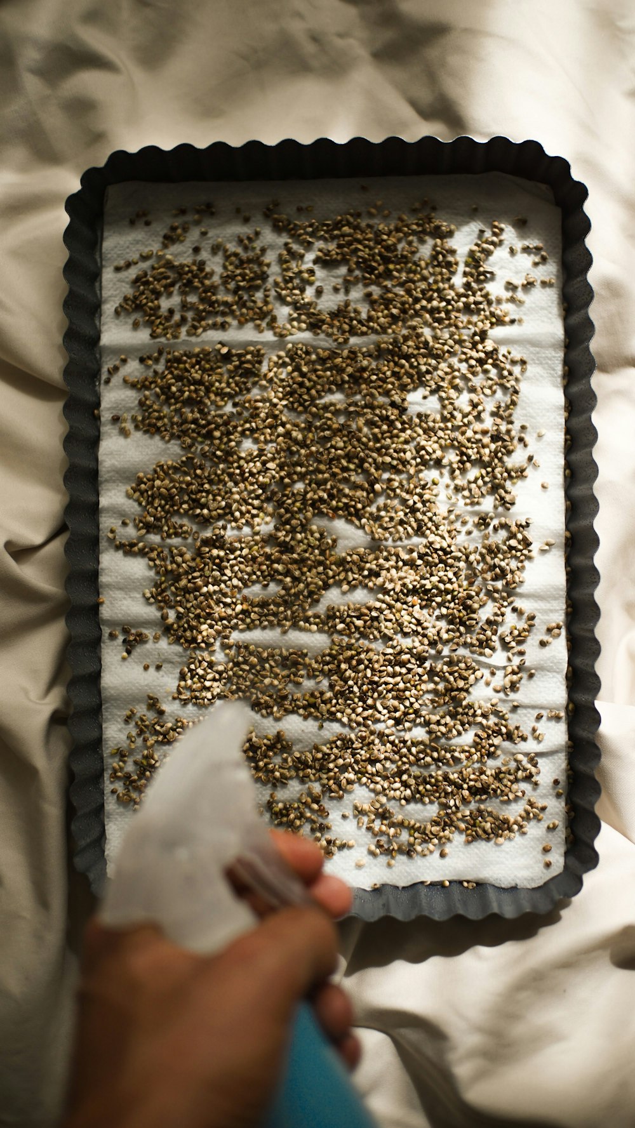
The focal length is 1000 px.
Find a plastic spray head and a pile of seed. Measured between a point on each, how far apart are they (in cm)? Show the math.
Plastic spray head: pixel (200, 844), depth ≈ 26.4 cm
Pile of seed: pixel (362, 471), depth ≈ 41.2 cm
Difference in the image plane ≈ 12.2 cm
Depth difference = 41.2 - 26.4 = 14.8 cm
Straight-line distance = √(difference in the image plane² + depth difference²) = √(12.2² + 14.8²) = 19.2 cm
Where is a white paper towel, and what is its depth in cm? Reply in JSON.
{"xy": [534, 501], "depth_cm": 41.1}
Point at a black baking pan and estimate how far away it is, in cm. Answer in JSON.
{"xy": [87, 470], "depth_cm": 40.8}
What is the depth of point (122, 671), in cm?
41.1
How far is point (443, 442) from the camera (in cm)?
41.0
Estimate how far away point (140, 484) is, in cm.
41.1
